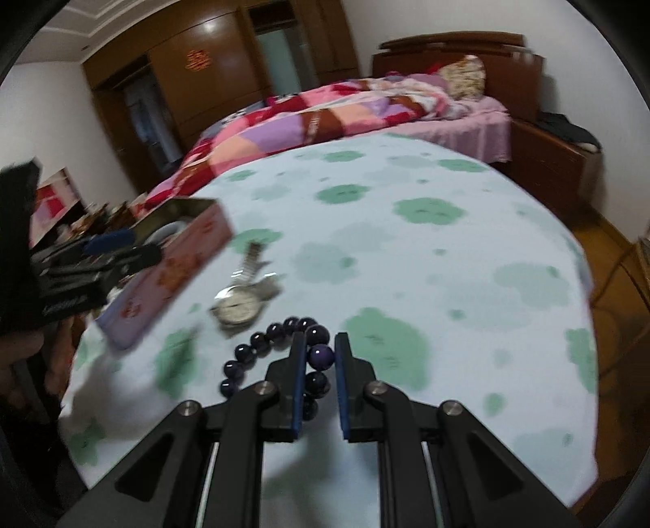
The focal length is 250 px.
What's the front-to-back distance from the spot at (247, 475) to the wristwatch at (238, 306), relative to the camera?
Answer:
144 millimetres
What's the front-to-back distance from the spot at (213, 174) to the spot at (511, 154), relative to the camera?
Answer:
145 millimetres
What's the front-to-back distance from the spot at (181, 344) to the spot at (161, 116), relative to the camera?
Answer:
3055 millimetres
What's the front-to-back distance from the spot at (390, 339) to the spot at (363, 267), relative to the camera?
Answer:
50 millimetres
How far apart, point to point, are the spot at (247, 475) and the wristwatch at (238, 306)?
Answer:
153 millimetres
